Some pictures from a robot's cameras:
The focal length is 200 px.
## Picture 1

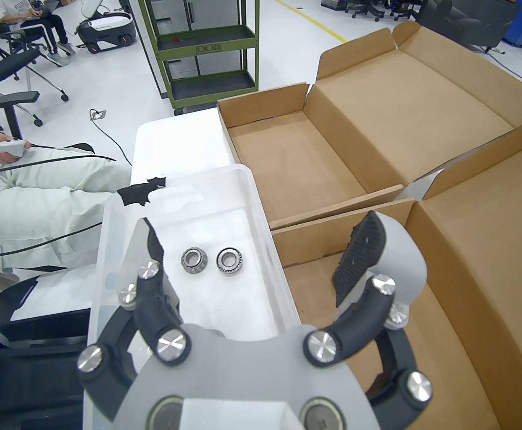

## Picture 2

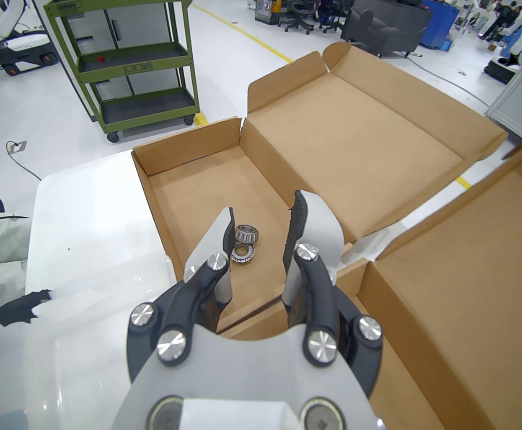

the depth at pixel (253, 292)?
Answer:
Roughly 10.8 inches.
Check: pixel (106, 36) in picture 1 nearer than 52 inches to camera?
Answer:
No
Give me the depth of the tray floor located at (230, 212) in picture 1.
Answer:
I'd say 13.5 inches.
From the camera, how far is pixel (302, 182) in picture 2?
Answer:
Depth: 12.0 inches.
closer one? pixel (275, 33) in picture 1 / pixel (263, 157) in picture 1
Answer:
Pixel (263, 157) in picture 1 is nearer the lens.
